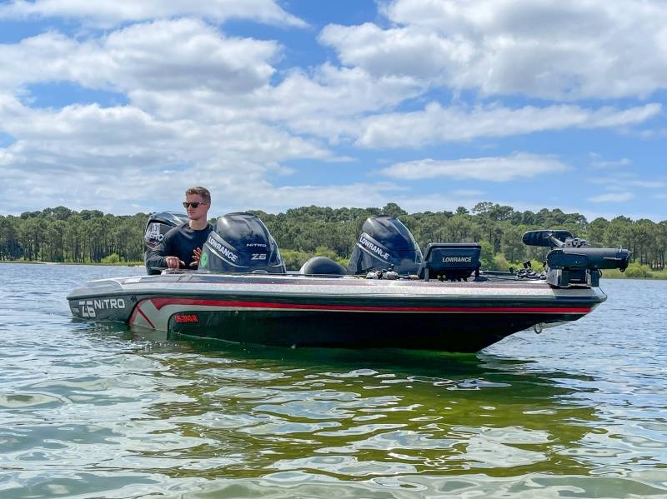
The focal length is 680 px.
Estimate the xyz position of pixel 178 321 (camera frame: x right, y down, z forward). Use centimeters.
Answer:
(-179, 83, 784)

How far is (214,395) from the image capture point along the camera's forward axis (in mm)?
5004

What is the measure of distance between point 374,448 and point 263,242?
4.55 metres

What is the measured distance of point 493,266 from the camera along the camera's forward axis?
96.5ft

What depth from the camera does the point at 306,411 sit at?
457 cm

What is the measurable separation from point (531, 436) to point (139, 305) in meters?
5.58

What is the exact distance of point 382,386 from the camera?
18.0ft

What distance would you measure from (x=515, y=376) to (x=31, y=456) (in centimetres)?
428

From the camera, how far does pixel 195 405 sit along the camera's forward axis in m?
4.67

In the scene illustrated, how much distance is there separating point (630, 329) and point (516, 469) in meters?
9.58

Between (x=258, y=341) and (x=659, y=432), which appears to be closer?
(x=659, y=432)

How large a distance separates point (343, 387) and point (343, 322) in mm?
1288

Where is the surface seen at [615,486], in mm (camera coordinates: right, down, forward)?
(1334, 1123, 3225)

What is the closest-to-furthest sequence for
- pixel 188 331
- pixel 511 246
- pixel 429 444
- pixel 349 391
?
pixel 429 444 < pixel 349 391 < pixel 188 331 < pixel 511 246

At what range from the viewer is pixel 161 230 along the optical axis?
386 inches

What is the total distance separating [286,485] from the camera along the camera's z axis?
316 centimetres

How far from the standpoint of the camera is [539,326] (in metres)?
6.21

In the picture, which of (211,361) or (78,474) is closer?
(78,474)

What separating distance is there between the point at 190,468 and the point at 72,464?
23.4 inches

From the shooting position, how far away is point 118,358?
6488 millimetres

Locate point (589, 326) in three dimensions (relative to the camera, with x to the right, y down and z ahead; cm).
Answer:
(472, 142, 1259)

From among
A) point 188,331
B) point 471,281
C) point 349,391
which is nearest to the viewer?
point 349,391

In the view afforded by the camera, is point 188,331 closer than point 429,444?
No
